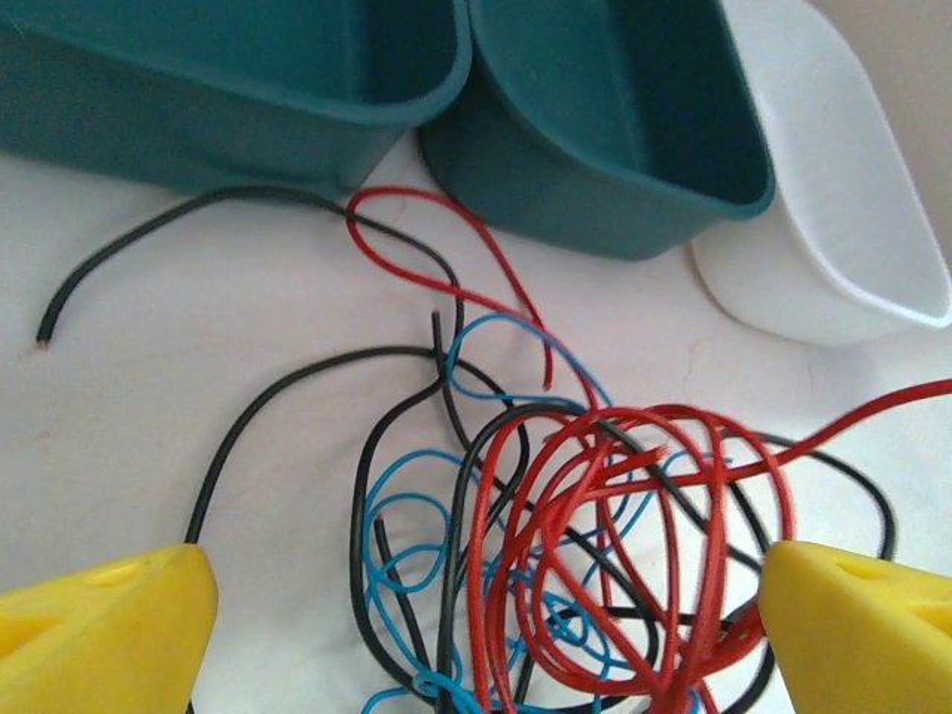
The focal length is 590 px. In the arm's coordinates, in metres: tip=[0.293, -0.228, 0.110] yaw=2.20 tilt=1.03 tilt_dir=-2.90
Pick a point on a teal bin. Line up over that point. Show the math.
Teal bin: pixel (600, 133)
Where the gripper would land: (314, 609)
Error right in the picture ≈ 0.126 m
Error up in the picture ≈ 0.242 m
Picture right, in the arm's axes = (cos(yaw), sin(yaw)) = (cos(2.20), sin(2.20)) = (-0.589, 0.808)
Picture up, in the arm's axes = (-sin(yaw), cos(yaw)) = (-0.808, -0.589)
Move = error right · picture right + error up · picture up = 0.126 · (-0.589, 0.808) + 0.242 · (-0.808, -0.589) = (-0.270, -0.041) m
Goal = tip + move = (0.293, -0.228) + (-0.270, -0.041) = (0.023, -0.269) m
Distance to move = √((-0.270)² + (-0.041)²) = 0.273 m
Lined up before the move (within 0.02 m)? 0.273 ≥ 0.02, so no
